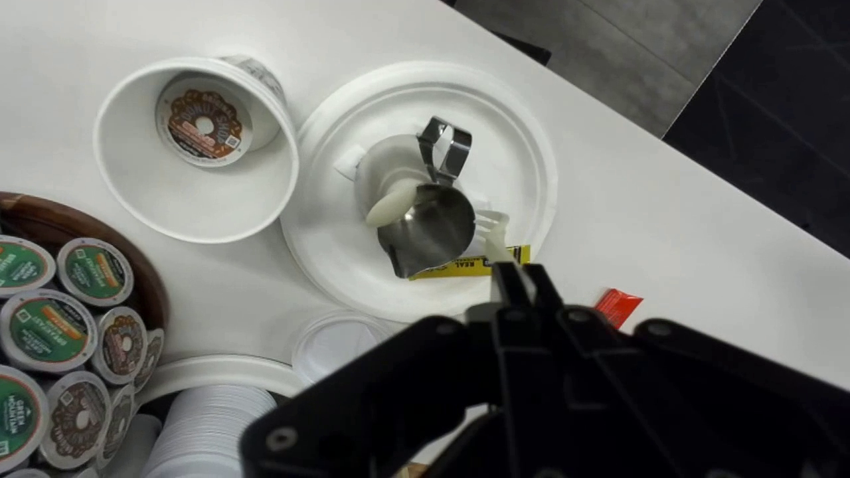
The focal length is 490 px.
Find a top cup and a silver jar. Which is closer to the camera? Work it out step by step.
Top cup: pixel (165, 193), depth: about 26.0 cm
Silver jar: pixel (431, 230), depth: about 31.7 cm
Comparison: 26.0 < 31.7
Closer: top cup
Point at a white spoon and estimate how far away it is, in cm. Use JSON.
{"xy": [391, 206], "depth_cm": 27.0}
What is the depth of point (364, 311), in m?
0.425
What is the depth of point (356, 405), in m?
0.093
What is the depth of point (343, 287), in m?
0.412
